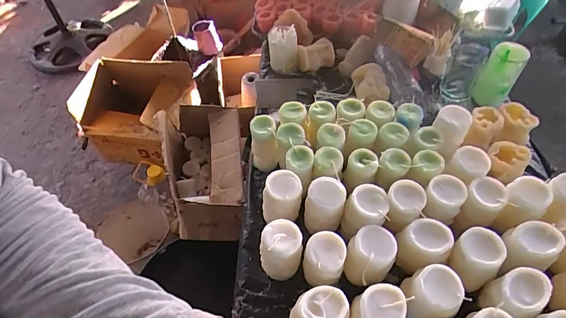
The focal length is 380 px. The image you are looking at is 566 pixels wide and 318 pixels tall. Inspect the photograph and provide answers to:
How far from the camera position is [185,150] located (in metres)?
1.232

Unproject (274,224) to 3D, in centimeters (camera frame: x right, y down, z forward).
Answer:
(-1.2, 9.7, 56.5)

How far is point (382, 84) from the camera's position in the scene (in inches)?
33.25

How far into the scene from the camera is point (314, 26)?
3.371 ft

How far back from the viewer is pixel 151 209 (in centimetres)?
124.5

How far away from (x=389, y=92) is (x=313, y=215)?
0.361m

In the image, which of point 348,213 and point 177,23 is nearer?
point 348,213

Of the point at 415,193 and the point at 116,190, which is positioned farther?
the point at 116,190

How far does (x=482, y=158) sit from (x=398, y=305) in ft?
1.002

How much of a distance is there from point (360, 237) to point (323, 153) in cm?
15.9

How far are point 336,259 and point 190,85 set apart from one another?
0.970 metres

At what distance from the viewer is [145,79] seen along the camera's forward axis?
1.345 m

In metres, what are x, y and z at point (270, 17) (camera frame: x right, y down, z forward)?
(-0.032, -0.369, 0.995)

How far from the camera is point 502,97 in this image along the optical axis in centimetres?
83.6

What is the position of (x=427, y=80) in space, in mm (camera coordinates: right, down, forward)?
(350, -189, 924)

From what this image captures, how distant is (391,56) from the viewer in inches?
35.77

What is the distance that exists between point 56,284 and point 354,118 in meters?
0.549

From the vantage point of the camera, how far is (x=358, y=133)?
2.253ft

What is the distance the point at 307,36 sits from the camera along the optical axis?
3.197ft

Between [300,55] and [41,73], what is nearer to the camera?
[300,55]

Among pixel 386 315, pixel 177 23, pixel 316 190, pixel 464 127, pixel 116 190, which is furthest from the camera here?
pixel 177 23

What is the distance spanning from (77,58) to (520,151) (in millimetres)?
1859

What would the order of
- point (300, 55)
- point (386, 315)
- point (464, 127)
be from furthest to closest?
point (300, 55) → point (464, 127) → point (386, 315)
